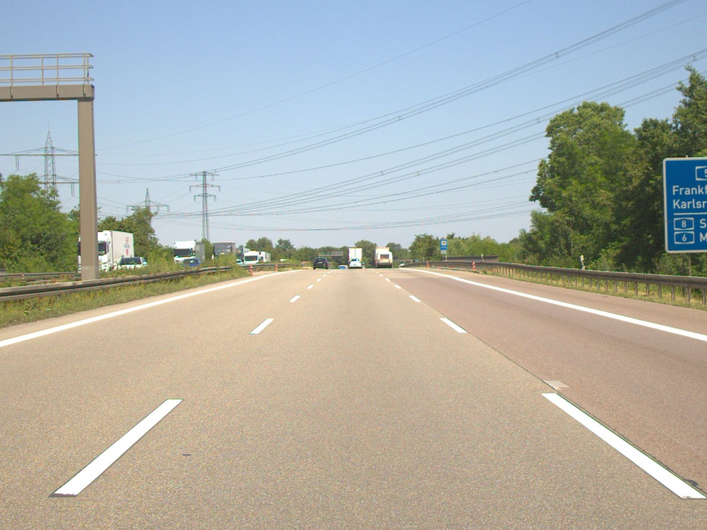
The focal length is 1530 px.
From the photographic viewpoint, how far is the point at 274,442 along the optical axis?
39.3 feet

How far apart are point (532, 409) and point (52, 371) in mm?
7152

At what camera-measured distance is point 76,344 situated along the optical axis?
78.8 feet

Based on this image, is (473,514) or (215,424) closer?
(473,514)

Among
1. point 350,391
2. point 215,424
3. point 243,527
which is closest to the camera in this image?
point 243,527

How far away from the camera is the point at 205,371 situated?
18870mm

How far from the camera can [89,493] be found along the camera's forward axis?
9.43 m

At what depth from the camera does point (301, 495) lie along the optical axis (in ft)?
31.1

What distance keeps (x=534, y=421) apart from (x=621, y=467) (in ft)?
9.12

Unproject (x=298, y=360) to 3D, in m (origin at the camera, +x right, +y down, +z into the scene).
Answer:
(-0.74, 1.28, 20.75)

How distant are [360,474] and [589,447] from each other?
7.12 ft

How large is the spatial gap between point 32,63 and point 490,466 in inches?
1653

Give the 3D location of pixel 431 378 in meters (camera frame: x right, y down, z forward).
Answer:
(0.90, 1.30, 17.73)

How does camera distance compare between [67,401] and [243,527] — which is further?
[67,401]

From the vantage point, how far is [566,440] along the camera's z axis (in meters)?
12.0

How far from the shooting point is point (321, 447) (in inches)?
462

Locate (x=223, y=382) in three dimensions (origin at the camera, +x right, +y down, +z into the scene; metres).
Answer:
(-1.46, 1.31, 17.30)

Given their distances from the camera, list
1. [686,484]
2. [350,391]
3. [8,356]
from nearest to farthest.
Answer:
1. [686,484]
2. [350,391]
3. [8,356]

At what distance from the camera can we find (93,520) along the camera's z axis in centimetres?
851

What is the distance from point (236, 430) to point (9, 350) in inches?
418

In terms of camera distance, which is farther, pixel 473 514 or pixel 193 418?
pixel 193 418

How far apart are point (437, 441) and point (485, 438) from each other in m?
0.40

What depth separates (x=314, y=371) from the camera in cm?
1881
